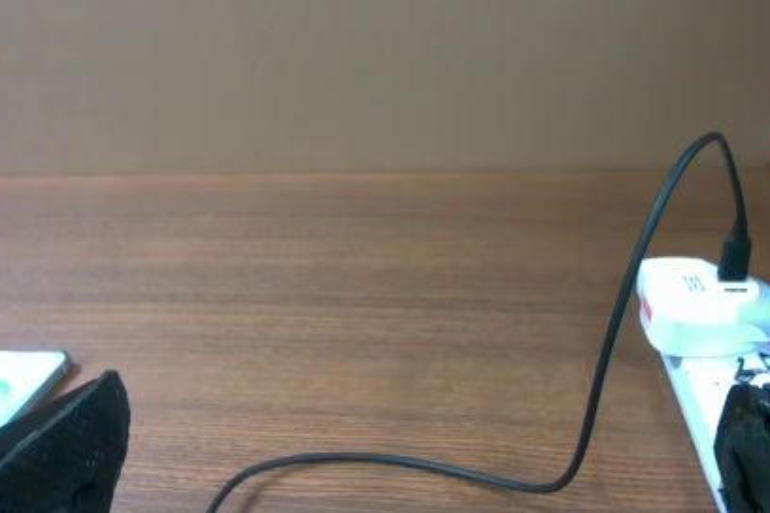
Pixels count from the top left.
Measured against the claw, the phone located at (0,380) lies left.
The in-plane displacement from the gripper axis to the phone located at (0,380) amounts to 10.1 inches left and 7.4 inches down.
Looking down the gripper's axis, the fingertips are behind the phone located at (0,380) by 8.3 inches.
